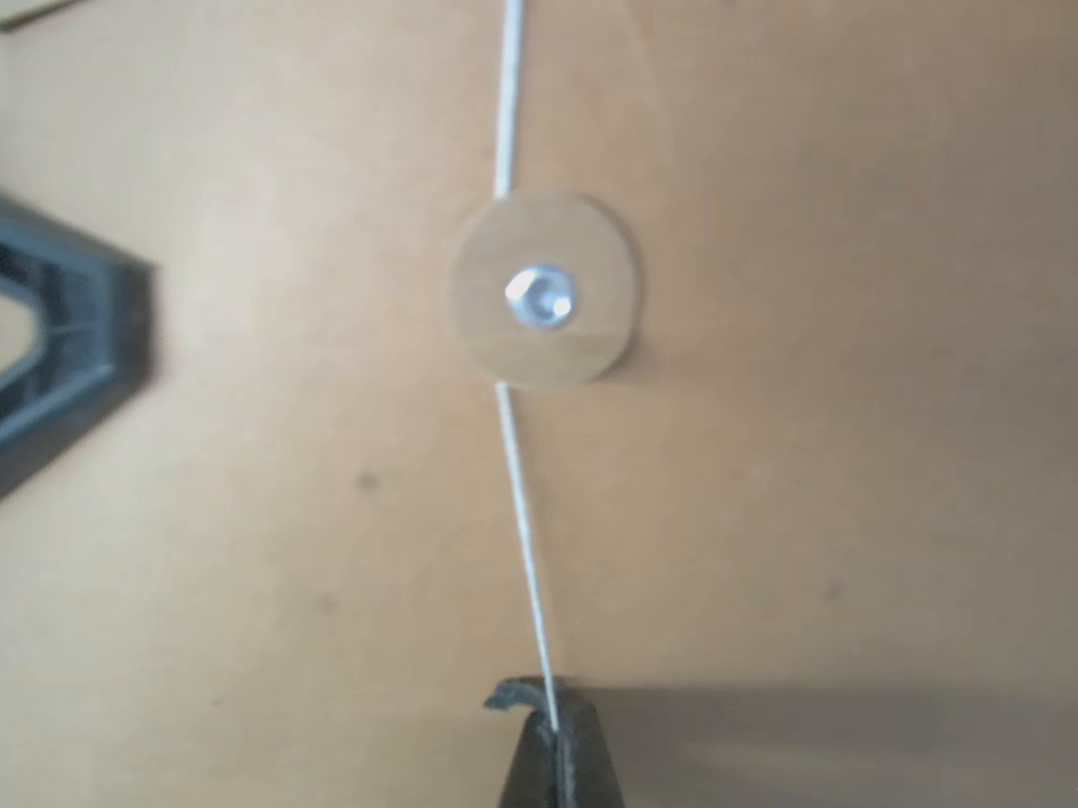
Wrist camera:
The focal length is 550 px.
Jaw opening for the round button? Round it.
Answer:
1 cm
